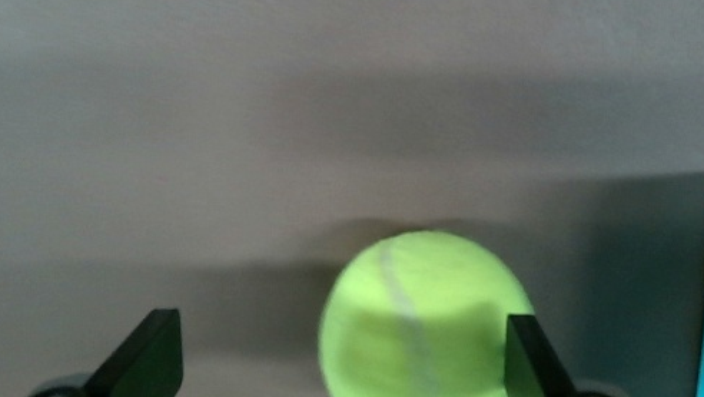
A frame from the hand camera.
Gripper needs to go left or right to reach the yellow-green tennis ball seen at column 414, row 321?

In this image, the yellow-green tennis ball seen at column 414, row 321 sits on the gripper's right.

